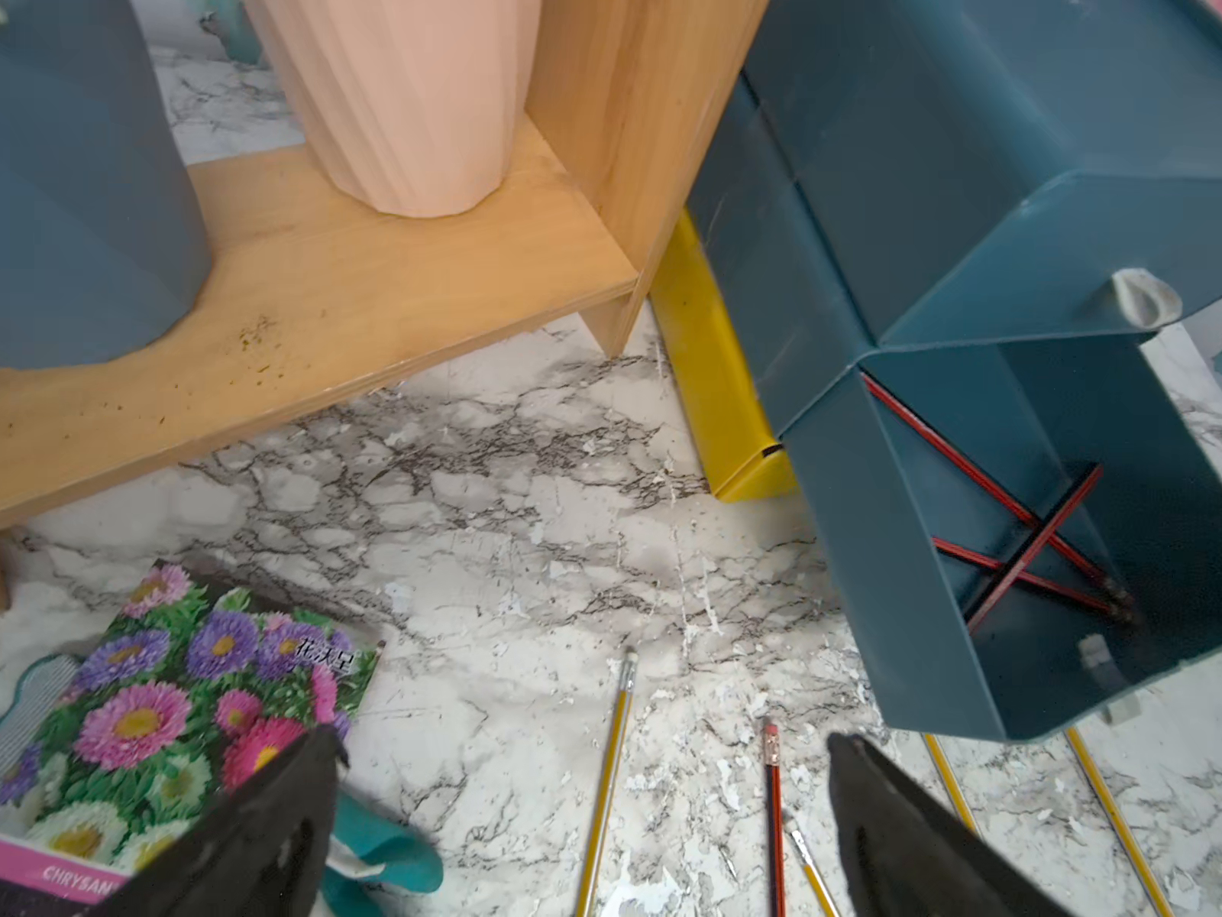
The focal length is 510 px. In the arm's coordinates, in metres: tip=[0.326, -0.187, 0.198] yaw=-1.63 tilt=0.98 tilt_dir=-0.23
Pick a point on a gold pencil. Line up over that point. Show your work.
Gold pencil: at (612, 763)
Spot straight below the gripper: (492, 760)
Gap right in the picture ≈ 0.059 m
Gap up in the picture ≈ -0.002 m
Picture right, in the arm's axes = (cos(yaw), sin(yaw)) = (cos(-1.63), sin(-1.63)) = (-0.059, -0.998)
Picture up, in the arm's axes = (-sin(yaw), cos(yaw)) = (0.998, -0.059)
Move = gap right × picture right + gap up × picture up = 0.059 × (-0.059, -0.998) + (-0.002) × (0.998, -0.059) = (-0.005, -0.059) m
Goal = tip + move = (0.326, -0.187) + (-0.005, -0.059) = (0.321, -0.246) m
Length of the move = √((-0.005)² + (-0.059)²) = 0.059 m
Lined up before moving (within 0.02 m)? 0.059 ≥ 0.02, so no
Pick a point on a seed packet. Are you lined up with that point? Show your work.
Seed packet: at (181, 715)
Spot straight below the gripper: (492, 760)
Gap right in the picture ≈ -0.134 m
Gap up in the picture ≈ 0.017 m
Picture right, in the arm's axes = (cos(yaw), sin(yaw)) = (cos(-1.63), sin(-1.63)) = (-0.059, -0.998)
Picture up, in the arm's axes = (-sin(yaw), cos(yaw)) = (0.998, -0.059)
Move = gap right × picture right + gap up × picture up = -0.134 × (-0.059, -0.998) + 0.017 × (0.998, -0.059) = (0.025, 0.133) m
Goal = tip + move = (0.326, -0.187) + (0.025, 0.133) = (0.351, -0.054) m
Length of the move = √(0.025² + 0.133²) = 0.135 m
Lined up (within 0.02 m)? 0.135 ≥ 0.02, so no
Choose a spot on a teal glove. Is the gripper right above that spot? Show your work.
Teal glove: at (386, 857)
Spot straight below the gripper: (492, 760)
Gap right in the picture ≈ -0.043 m
Gap up in the picture ≈ -0.034 m
Picture right, in the arm's axes = (cos(yaw), sin(yaw)) = (cos(-1.63), sin(-1.63)) = (-0.059, -0.998)
Picture up, in the arm's axes = (-sin(yaw), cos(yaw)) = (0.998, -0.059)
Move = gap right × picture right + gap up × picture up = -0.043 × (-0.059, -0.998) + (-0.034) × (0.998, -0.059) = (-0.031, 0.045) m
Goal = tip + move = (0.326, -0.187) + (-0.031, 0.045) = (0.295, -0.142) m
Length of the move = √((-0.031)² + 0.045²) = 0.055 m
Lined up (within 0.02 m)? 0.055 ≥ 0.02, so no
